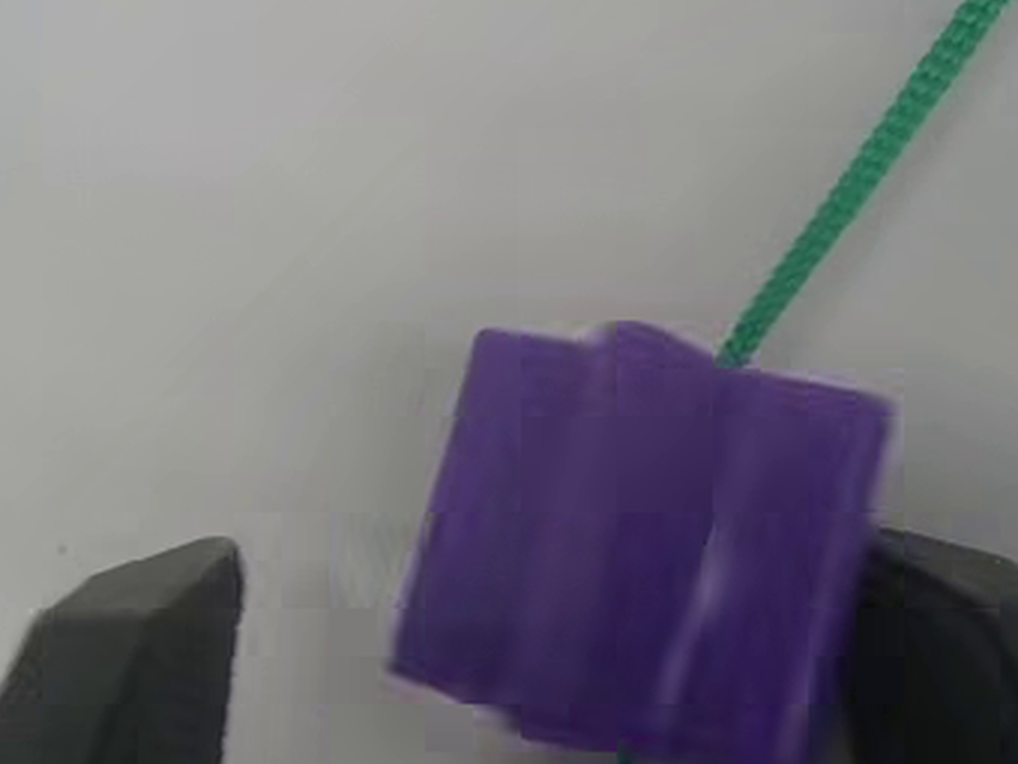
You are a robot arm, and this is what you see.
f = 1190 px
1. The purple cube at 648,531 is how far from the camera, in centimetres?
8.2cm.
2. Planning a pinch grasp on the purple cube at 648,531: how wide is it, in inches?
1.2in.
